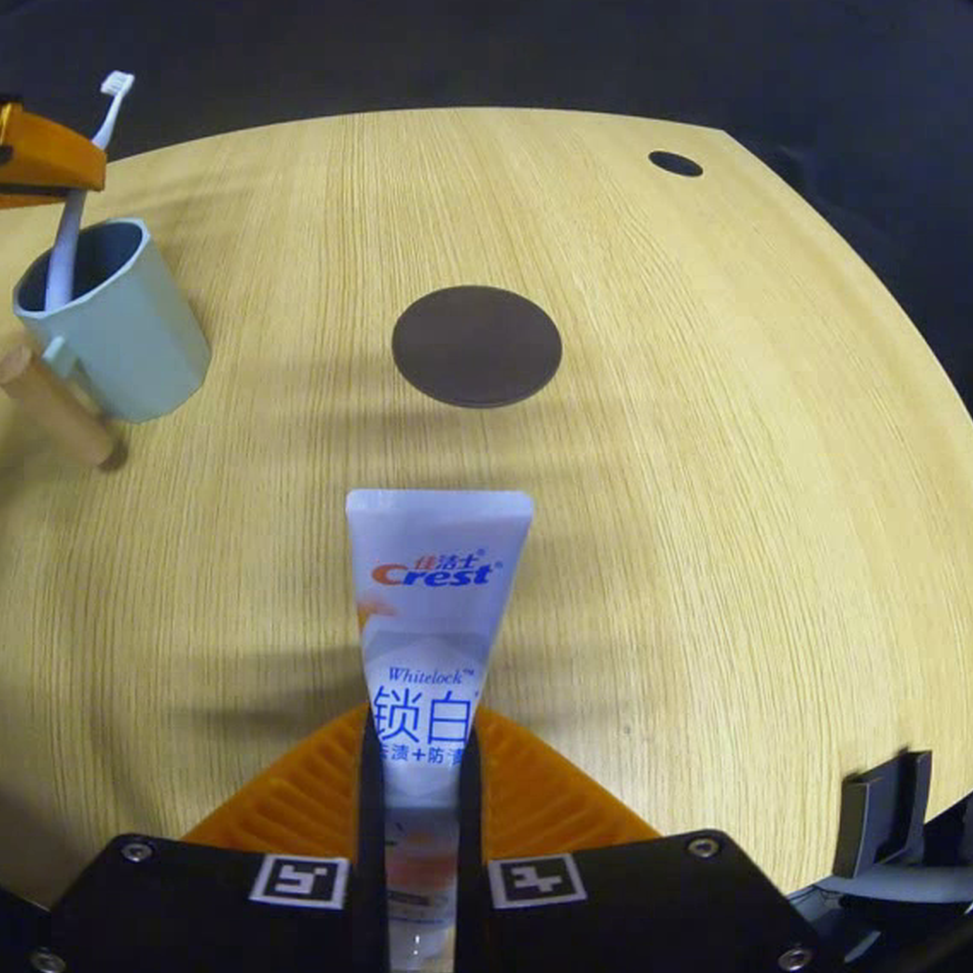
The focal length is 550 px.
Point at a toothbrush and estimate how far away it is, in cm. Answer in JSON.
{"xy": [69, 241], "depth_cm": 19.2}
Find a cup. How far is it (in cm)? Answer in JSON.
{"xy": [122, 344], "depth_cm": 22.5}
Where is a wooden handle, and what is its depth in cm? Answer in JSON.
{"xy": [31, 383], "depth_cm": 18.4}
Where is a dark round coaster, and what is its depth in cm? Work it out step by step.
Position in the image: (471, 332)
Opposite edges: (392, 347), (560, 347)
Span in the image = 560 - 392 = 168 px
True span ≈ 9.5 cm
Depth = focal length × true span / span in the image = 550 × 9.5 / 168 = 31.1 cm
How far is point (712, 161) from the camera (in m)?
0.412
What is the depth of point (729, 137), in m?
0.438
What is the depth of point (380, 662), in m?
0.118
